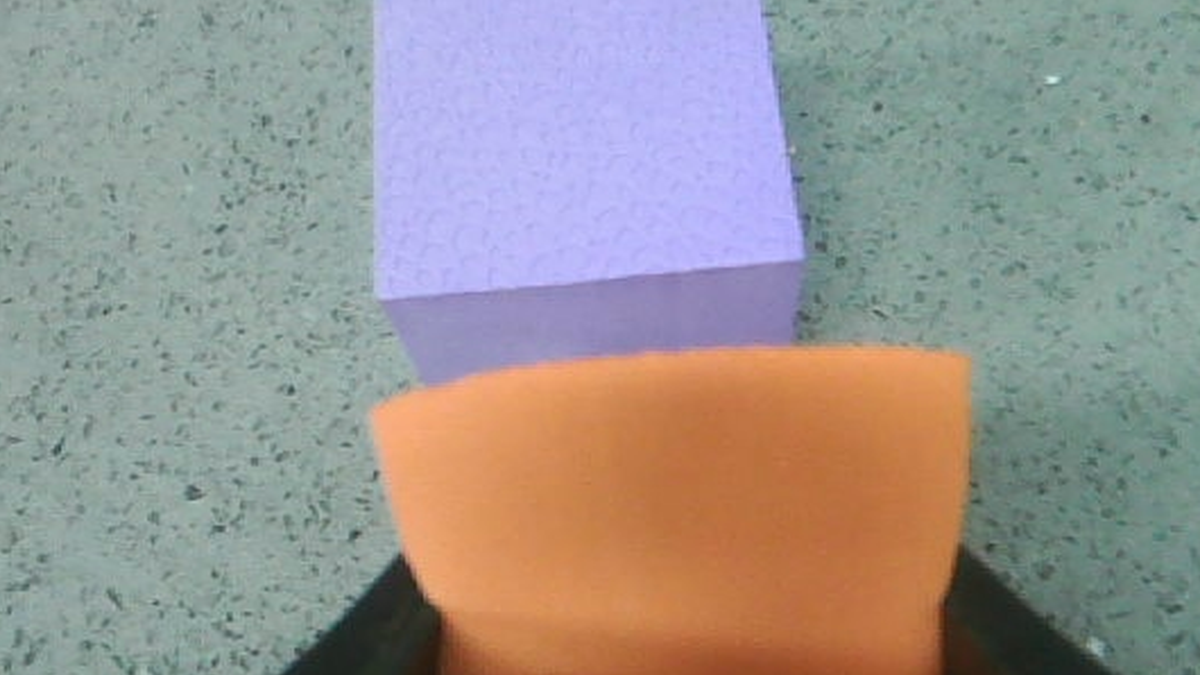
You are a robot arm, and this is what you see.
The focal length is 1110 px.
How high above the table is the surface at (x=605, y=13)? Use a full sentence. Relative to the table, the height of the surface at (x=605, y=13) is 5.9 cm.
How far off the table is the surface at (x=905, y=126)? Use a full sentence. Relative to the table, the height of the surface at (x=905, y=126) is 0.0 cm.
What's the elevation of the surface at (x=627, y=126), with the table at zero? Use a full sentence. The surface at (x=627, y=126) is 6.0 cm above the table.
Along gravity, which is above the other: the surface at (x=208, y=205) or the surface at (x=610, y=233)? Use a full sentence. Of the surface at (x=208, y=205) and the surface at (x=610, y=233), the surface at (x=610, y=233) is higher.
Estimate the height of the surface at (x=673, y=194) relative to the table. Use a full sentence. Measured up from the table, the surface at (x=673, y=194) is at 6.0 cm.
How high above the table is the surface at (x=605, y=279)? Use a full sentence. The surface at (x=605, y=279) is 5.9 cm above the table.
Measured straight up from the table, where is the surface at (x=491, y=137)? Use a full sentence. The surface at (x=491, y=137) is 5.9 cm above the table.
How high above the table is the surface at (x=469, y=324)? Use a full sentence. Relative to the table, the height of the surface at (x=469, y=324) is 5.0 cm.
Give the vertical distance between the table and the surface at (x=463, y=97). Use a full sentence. Relative to the table, the height of the surface at (x=463, y=97) is 5.9 cm.
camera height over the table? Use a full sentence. The camera is 19.3 cm above the table.
